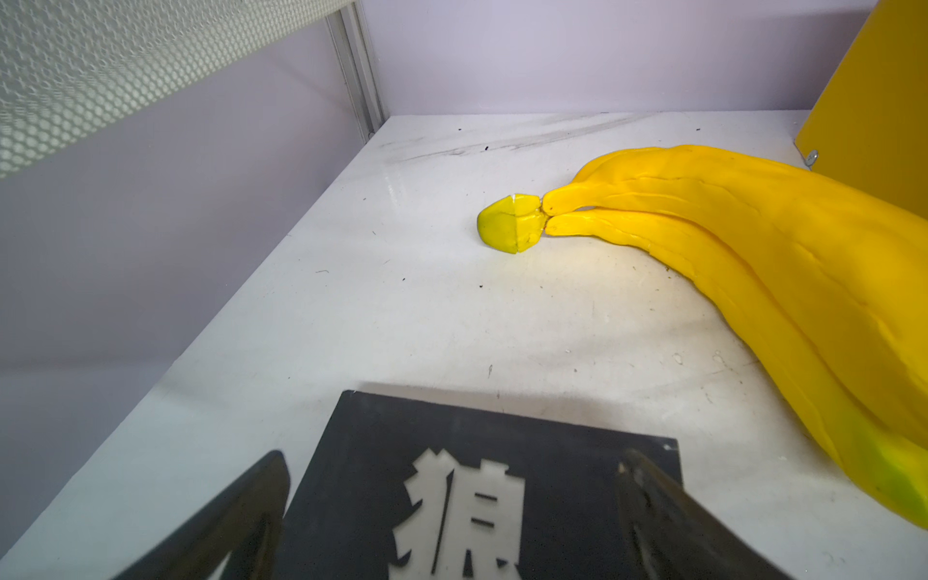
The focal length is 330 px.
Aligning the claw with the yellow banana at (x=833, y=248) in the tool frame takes 0.131 meters to the right and 0.048 meters up.
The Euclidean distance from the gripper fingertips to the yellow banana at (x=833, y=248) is 0.146 meters.
